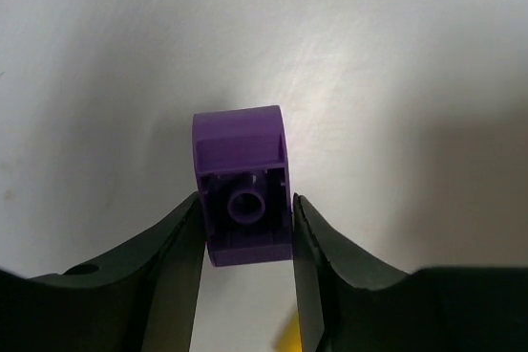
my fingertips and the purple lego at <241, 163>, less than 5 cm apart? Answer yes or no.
yes

